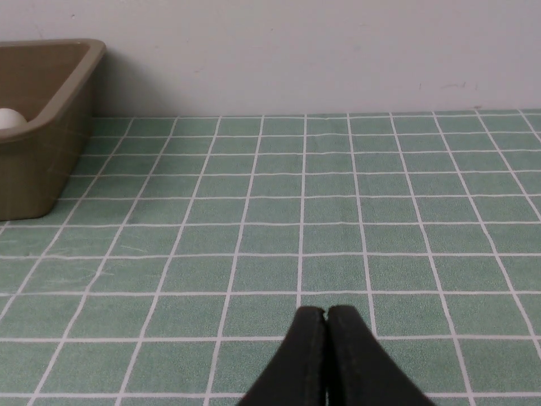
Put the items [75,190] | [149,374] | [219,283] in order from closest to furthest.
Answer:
[149,374] → [219,283] → [75,190]

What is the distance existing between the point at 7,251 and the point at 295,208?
22.4cm

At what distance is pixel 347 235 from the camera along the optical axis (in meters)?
0.397

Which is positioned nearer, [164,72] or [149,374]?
[149,374]

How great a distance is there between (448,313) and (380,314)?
0.144ft

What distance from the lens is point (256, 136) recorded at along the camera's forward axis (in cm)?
55.3

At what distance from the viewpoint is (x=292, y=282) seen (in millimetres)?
357

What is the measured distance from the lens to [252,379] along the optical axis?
291mm

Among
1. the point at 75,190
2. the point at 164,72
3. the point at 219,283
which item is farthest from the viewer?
the point at 164,72

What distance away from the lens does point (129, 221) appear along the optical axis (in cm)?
43.1

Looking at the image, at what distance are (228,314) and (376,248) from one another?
12.3 centimetres

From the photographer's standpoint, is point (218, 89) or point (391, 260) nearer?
point (391, 260)

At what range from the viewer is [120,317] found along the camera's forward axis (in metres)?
0.340

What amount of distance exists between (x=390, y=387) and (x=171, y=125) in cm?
53.5

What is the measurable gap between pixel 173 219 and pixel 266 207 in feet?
0.254

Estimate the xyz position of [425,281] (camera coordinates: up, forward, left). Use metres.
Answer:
(-0.054, 0.348, -0.108)

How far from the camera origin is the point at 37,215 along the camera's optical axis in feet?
1.443

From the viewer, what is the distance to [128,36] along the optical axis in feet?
1.830

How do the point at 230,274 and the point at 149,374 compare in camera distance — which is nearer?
the point at 149,374

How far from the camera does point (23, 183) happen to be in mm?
412

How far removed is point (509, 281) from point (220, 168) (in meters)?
0.278

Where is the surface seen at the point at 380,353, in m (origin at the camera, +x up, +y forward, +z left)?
(-0.027, 0.090, -0.020)

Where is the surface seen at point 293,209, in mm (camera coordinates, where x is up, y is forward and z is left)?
(-6, 434, -19)
